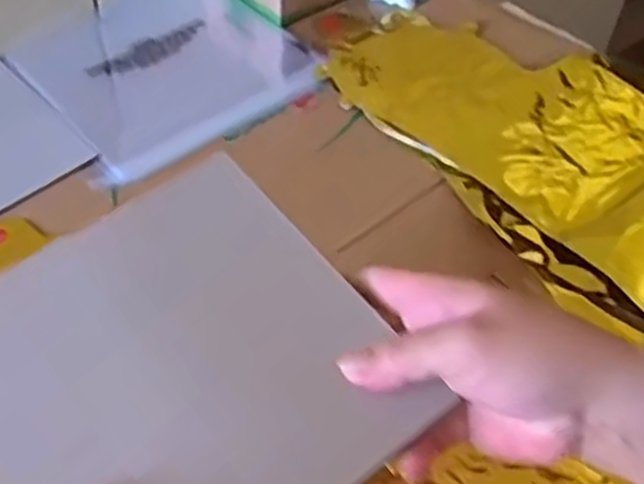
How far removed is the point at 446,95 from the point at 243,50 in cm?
23.3

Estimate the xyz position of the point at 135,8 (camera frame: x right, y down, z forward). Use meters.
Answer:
(-0.184, -0.228, 0.779)

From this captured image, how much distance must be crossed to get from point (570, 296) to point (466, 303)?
169 mm

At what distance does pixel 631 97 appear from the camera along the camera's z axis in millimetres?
669

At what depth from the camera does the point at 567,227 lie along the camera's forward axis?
0.568m

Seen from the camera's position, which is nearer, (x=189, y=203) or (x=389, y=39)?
(x=189, y=203)

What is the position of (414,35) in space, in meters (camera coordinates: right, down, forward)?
(0.073, -0.170, 0.684)

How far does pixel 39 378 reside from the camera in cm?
40.9

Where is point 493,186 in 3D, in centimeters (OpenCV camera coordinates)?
(11.7, -3.9, 58.6)

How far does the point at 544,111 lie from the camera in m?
0.628

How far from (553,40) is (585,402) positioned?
45.0 cm

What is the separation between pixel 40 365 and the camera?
0.415 meters

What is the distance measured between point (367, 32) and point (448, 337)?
0.409 m

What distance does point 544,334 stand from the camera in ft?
1.111

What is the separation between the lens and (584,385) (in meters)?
0.336

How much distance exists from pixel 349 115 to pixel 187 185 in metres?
0.225

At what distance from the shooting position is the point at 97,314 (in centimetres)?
42.9

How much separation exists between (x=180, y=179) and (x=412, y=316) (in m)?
0.151

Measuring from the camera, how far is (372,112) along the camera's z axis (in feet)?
2.062
